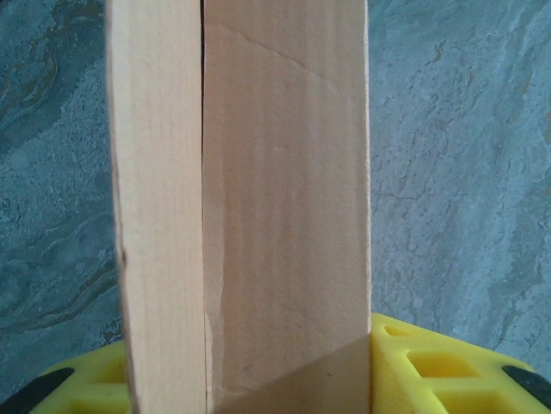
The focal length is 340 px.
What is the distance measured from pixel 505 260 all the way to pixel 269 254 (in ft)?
0.50

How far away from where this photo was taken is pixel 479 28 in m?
0.17

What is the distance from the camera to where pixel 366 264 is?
0.07 metres

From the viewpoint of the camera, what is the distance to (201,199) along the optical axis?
72mm

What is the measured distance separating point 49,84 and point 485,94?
24.3 cm

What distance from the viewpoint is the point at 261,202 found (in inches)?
2.91

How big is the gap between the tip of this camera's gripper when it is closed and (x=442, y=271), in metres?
0.11

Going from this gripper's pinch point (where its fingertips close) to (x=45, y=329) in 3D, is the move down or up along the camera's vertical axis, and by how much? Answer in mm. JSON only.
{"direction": "down", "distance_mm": 35}

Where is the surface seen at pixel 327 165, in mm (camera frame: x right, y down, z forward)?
(11, -9, 75)

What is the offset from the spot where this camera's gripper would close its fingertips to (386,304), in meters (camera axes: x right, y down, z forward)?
(0.054, 0.015, 0.081)

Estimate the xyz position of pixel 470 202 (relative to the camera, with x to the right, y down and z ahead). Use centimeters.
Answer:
(9.8, -0.3, 17.2)

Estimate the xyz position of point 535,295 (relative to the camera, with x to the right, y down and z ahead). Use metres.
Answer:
(0.128, 0.044, 0.167)

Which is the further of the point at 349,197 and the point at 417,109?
the point at 417,109

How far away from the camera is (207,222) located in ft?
0.24

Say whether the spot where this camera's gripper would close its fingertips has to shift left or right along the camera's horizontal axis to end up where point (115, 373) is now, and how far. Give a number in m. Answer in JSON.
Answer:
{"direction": "left", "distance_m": 0.035}

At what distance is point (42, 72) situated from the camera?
197 mm

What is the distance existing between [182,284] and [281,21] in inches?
2.33

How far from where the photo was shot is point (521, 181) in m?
0.17

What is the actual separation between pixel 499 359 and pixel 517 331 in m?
0.13

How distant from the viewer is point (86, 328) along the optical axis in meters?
0.19

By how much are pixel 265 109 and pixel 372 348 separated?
0.189 ft

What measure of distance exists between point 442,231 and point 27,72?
9.91 inches

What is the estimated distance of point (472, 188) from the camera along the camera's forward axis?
0.563ft

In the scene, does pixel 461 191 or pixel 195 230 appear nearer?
pixel 195 230

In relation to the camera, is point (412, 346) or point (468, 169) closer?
point (412, 346)
